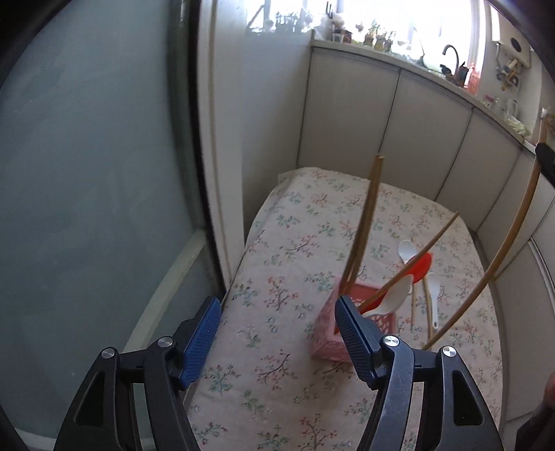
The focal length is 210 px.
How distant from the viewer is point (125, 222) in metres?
0.125

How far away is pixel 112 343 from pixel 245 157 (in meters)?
0.516

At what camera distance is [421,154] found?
31.81 inches

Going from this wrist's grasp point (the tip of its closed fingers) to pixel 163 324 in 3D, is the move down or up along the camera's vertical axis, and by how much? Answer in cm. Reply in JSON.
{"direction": "down", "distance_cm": 4.2}

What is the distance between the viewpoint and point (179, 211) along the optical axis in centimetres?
19.0

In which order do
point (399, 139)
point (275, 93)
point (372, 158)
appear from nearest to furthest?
point (275, 93)
point (399, 139)
point (372, 158)

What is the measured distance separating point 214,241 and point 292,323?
0.524 ft

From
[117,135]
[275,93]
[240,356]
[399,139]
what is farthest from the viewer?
[399,139]

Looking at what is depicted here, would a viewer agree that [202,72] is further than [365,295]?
No

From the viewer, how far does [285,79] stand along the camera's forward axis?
56.1 cm

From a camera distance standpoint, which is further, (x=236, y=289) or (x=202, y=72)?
(x=236, y=289)

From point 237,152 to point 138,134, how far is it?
125 millimetres

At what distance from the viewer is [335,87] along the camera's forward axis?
0.756 metres

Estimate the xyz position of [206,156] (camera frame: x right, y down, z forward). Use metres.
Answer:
(-0.062, -0.075, 0.166)

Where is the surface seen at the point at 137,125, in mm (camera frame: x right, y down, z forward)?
(-96, -81, 106)

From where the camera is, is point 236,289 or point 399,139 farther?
point 399,139

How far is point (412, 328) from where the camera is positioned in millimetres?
290

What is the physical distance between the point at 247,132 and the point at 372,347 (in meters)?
0.536

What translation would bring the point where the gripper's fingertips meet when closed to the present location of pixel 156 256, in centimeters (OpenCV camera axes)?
(-10.8, -2.3, 3.8)

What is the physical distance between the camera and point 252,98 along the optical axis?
0.432 meters

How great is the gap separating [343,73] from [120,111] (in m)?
0.985

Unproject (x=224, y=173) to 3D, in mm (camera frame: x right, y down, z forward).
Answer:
(-56, -73, 209)

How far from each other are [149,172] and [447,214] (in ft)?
2.463

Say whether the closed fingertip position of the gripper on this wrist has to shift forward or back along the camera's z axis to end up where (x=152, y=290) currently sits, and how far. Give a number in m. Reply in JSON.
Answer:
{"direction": "forward", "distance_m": 0.037}

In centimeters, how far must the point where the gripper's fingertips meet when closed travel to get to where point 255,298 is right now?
18.7

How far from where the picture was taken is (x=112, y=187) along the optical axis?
0.342 ft

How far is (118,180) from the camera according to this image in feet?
0.354
